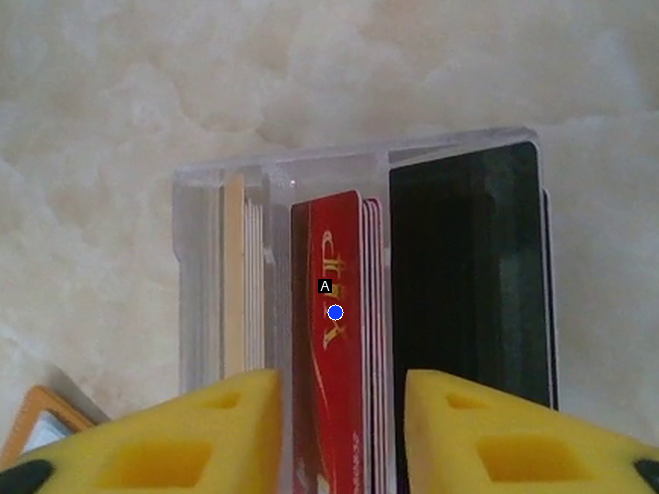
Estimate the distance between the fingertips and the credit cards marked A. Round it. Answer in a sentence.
The credit cards marked A lies roughly 5 cm from the fingertips.
